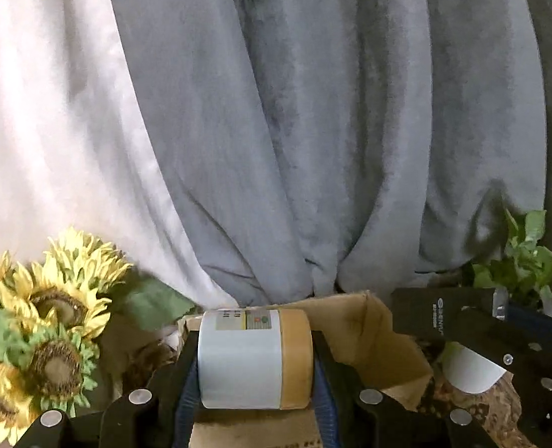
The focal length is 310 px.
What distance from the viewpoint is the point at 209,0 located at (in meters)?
0.23

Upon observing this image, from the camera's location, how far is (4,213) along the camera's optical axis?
10.69 inches

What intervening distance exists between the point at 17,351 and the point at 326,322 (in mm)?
333

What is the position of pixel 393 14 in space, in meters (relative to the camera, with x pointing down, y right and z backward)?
(-0.219, 0.123, -0.247)

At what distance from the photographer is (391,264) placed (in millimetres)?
378

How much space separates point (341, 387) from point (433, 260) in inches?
19.28

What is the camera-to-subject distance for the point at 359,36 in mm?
298

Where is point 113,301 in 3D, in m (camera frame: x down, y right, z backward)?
(0.085, -0.185, -0.307)

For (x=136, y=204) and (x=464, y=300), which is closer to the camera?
(x=464, y=300)

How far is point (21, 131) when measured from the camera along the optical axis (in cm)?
25.3

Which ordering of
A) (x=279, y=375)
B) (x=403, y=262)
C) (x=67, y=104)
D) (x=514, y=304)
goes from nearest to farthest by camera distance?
1. (x=279, y=375)
2. (x=514, y=304)
3. (x=67, y=104)
4. (x=403, y=262)

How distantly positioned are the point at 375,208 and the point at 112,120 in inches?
12.72

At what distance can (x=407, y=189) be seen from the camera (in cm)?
32.3

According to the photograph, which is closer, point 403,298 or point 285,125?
point 403,298

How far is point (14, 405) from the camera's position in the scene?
126 mm

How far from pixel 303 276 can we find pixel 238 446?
23.4cm

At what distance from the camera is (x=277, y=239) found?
13.97 inches
